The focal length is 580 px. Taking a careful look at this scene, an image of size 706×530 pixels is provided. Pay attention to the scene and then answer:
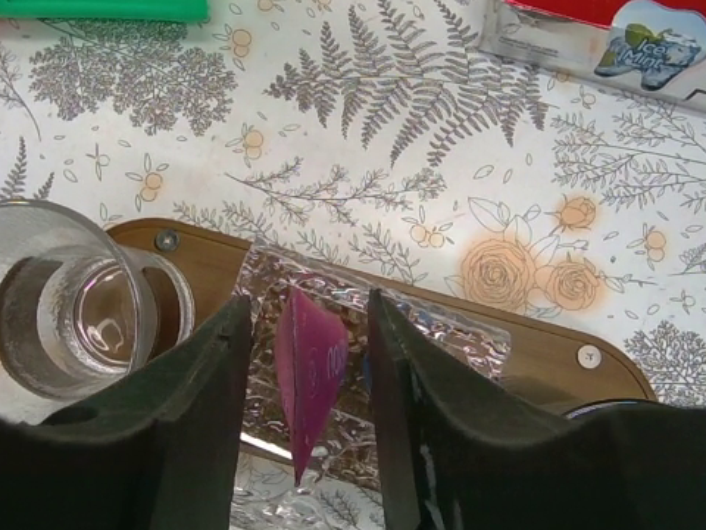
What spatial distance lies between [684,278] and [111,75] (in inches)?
13.31

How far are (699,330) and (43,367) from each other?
326mm

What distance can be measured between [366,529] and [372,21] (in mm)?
278

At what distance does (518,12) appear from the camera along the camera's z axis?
28.4 cm

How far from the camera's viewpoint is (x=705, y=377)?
0.322 meters

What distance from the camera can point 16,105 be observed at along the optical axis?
31.4cm

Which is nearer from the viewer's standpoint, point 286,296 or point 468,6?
point 286,296

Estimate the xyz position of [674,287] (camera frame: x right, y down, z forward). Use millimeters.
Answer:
(173, 12, 323)

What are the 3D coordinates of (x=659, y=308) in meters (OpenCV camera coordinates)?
(0.165, 0.023, 0.322)

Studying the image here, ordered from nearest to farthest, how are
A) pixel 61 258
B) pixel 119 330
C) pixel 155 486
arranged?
pixel 155 486
pixel 61 258
pixel 119 330

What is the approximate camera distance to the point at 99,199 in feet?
1.029

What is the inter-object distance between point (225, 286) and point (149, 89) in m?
0.125

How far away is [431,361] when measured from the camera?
0.334 feet

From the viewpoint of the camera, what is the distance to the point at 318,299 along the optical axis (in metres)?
0.207

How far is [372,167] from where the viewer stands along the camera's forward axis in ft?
1.051

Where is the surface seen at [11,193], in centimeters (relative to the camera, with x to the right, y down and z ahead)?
(-19.4, -4.0, 31.2)

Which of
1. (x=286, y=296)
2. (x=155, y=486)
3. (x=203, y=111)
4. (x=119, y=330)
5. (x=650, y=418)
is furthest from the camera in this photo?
(x=203, y=111)

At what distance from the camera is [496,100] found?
0.324 meters

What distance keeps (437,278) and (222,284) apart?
115 mm

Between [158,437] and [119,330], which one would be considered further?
[119,330]

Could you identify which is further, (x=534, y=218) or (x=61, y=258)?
(x=534, y=218)

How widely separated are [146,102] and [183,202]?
0.203 ft

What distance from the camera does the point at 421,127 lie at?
1.057 ft
